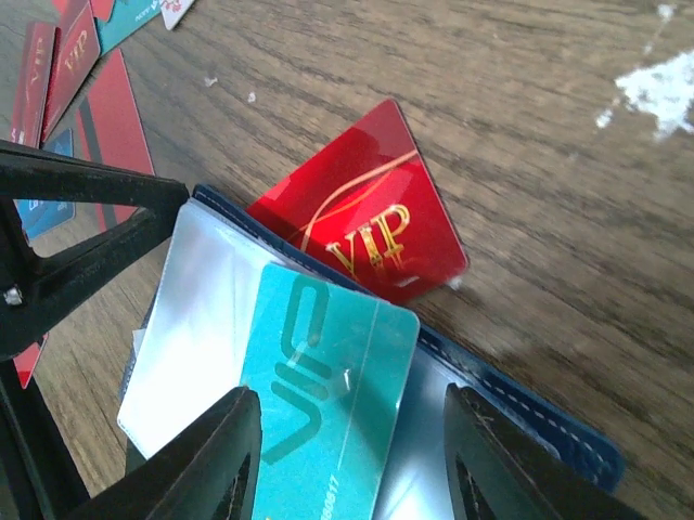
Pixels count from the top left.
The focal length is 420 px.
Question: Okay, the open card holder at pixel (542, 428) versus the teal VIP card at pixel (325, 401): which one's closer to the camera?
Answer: The open card holder

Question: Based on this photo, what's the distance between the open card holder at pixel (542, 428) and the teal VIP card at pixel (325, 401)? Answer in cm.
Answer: Approximately 5.2 cm

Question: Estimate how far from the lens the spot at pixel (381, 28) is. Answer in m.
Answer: Approximately 0.122 m

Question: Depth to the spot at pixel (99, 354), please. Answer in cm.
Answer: Approximately 21.5 cm

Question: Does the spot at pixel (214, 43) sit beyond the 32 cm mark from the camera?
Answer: Nope

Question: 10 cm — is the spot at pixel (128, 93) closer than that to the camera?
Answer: Nope

